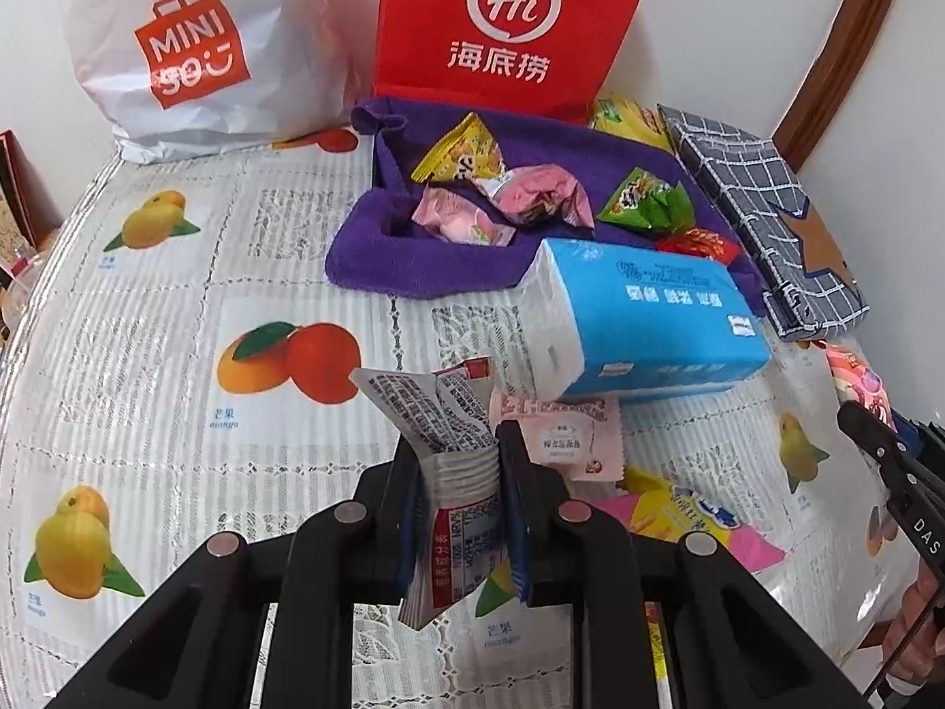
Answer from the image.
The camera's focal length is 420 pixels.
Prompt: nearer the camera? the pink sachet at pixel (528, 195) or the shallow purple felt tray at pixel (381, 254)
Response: shallow purple felt tray

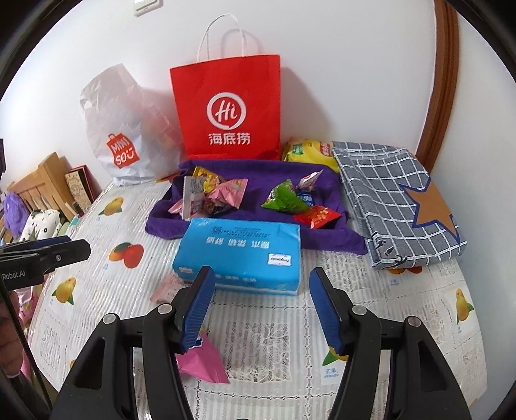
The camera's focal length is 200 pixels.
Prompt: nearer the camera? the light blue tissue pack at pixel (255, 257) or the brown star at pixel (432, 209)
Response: light blue tissue pack

